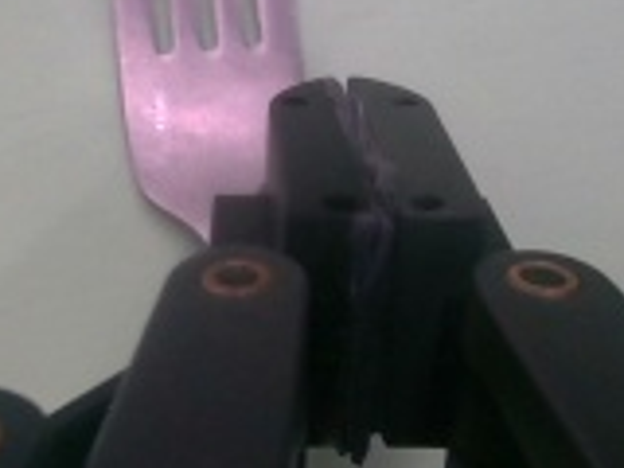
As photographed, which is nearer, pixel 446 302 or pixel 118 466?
pixel 118 466

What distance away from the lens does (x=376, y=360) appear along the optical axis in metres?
0.09

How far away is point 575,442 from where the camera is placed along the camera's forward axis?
0.06 metres

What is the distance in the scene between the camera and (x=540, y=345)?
0.07m

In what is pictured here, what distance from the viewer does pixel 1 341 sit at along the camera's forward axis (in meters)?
0.11

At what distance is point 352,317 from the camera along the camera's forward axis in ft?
0.28

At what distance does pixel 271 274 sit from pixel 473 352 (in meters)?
0.02

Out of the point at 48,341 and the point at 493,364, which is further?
the point at 48,341

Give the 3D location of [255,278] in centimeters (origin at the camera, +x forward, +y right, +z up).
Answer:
(8.0, -0.5, -0.4)

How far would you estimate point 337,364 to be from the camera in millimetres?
88

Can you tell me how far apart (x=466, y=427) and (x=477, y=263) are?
0.02m

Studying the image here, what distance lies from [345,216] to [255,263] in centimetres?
1.0

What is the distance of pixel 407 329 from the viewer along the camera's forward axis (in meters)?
0.09

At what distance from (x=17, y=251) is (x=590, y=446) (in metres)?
0.08

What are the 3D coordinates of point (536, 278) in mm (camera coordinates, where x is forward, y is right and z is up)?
(82, 21, -4)

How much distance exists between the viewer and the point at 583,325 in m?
0.07

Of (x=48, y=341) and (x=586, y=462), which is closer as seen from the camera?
(x=586, y=462)
